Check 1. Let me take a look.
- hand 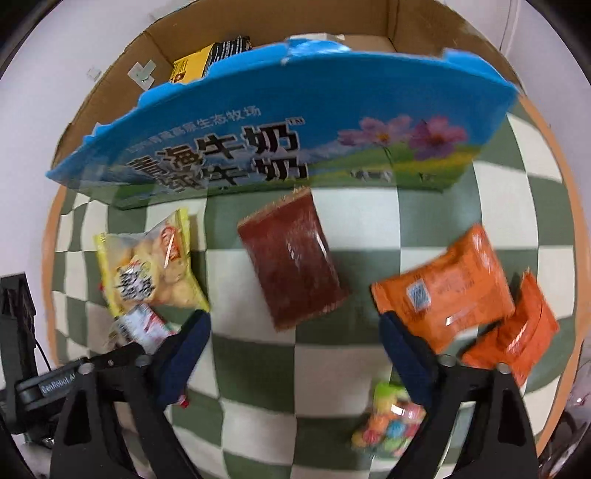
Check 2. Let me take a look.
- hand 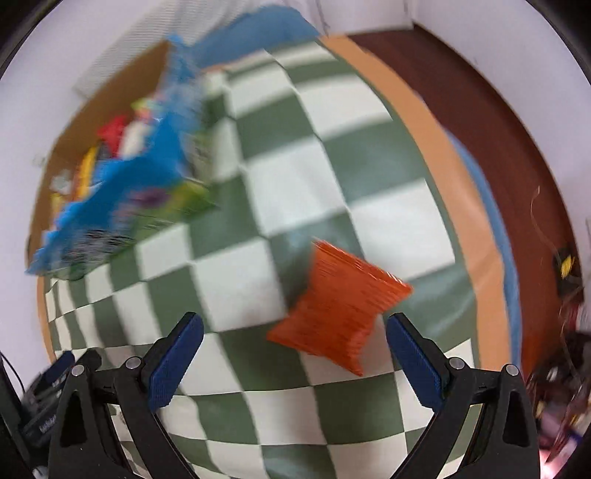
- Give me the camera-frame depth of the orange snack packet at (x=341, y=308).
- Approximately 167 mm.
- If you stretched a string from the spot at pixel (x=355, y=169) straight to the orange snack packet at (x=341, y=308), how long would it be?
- Best guess: 119 mm.
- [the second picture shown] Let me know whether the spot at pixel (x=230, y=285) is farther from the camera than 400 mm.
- No.
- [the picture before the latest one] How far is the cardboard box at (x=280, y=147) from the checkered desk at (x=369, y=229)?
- Approximately 87 mm.
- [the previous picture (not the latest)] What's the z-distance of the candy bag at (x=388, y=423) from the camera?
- I'd say 130 mm.
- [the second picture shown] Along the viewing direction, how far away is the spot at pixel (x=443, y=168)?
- I'd estimate 168 mm.
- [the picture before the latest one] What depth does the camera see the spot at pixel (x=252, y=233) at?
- I'd estimate 170 mm.
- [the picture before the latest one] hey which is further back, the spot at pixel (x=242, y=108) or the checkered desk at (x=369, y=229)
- The checkered desk at (x=369, y=229).
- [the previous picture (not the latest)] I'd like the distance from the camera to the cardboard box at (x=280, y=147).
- Somewhere near 118 mm.
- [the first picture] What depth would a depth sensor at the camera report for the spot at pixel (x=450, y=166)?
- Close to 117 mm.
